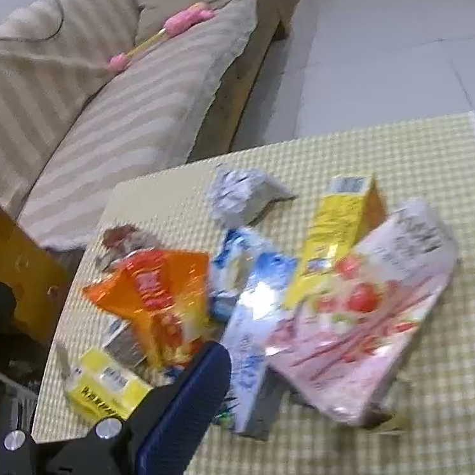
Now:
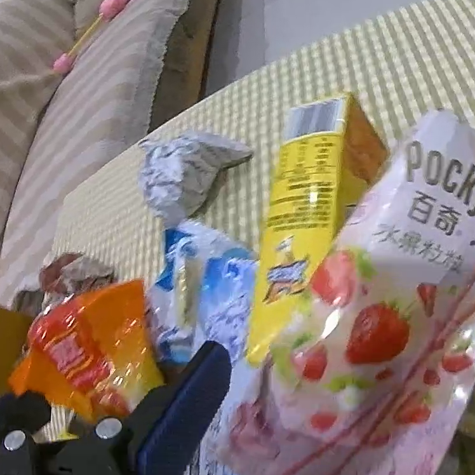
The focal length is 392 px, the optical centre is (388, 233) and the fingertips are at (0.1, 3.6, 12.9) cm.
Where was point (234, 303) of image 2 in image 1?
[276, 279]
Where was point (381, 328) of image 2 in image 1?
[366, 295]
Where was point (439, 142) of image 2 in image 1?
[415, 212]
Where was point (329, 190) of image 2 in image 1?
[352, 225]
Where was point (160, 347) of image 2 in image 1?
[210, 299]
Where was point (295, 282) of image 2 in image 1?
[324, 268]
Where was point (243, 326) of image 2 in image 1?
[281, 292]
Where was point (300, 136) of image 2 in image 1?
[340, 193]
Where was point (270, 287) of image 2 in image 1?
[307, 270]
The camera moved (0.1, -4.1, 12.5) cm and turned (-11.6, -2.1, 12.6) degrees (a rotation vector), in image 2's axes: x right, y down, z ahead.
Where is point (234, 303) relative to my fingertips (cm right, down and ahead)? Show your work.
Same point in image 1: (276, 279)
Lens distortion: significant, but it mostly cancels in the depth
Corrected for the turn = (276, 279) rotated by (11.6, 2.1, -12.6) degrees = (296, 221)
Parallax in y = 221 - 303 = -82 px
Pixels from centre = 221 - 233 = -12 px
Depth = (focal length * move down - pixels from centre * move ahead) / parallax = (392 * (-4.1) - (-12) * 12.5) / (-82) = (-1607.2 - (-150)) / (-82) = -1457.2 / (-82) = 17.8 cm
Right of the camera: about -7.5 cm
Down from the camera: about 3.4 cm
From the fingertips = (right, down, depth) - fingertips = (-7.5, 3.4, 17.8) - (0.1, 3.6, 12.9) = (-7.6, -0.2, 4.9) cm
Between the fingers? no
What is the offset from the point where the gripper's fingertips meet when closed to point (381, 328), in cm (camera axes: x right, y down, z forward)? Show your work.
Same point in image 1: (366, 295)
Lens distortion: small
Corrected for the turn = (366, 295) rotated by (11.6, 2.1, -12.6) degrees = (386, 217)
Parallax in y = 217 - 328 = -111 px
Pixels from centre = 217 - 233 = -16 px
Depth = (focal length * move down - pixels from centre * move ahead) / parallax = (392 * (-4.1) - (-16) * 12.5) / (-111) = (-1607.2 - (-200)) / (-111) = -1407.2 / (-111) = 12.7 cm
Right of the camera = (x - centre x) * depth / focal length = (381 - 388) * 12.7 / 392 = -0.2 cm
Down from the camera = (y - centre y) * depth / focal length = (328 - 233) * 12.7 / 392 = 3.1 cm
From the fingertips = (right, down, depth) - fingertips = (-0.2, 3.1, 12.7) - (0.1, 3.6, 12.9) = (-0.3, -0.5, -0.2) cm
Between the fingers? yes
